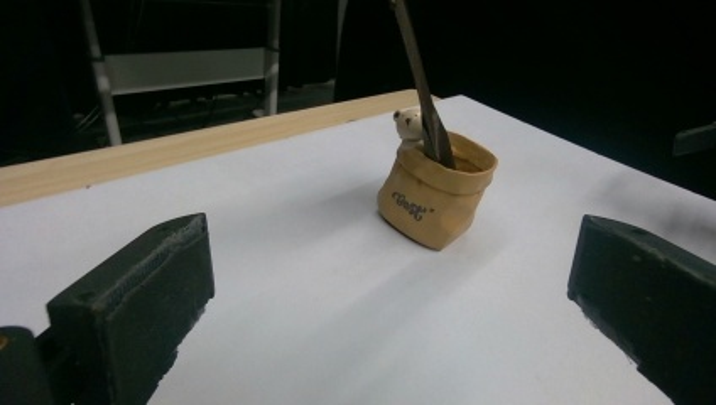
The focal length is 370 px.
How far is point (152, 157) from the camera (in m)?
0.386
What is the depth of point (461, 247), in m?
0.319
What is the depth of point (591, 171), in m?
0.495
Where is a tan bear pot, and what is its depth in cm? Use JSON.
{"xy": [428, 194], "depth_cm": 28.1}
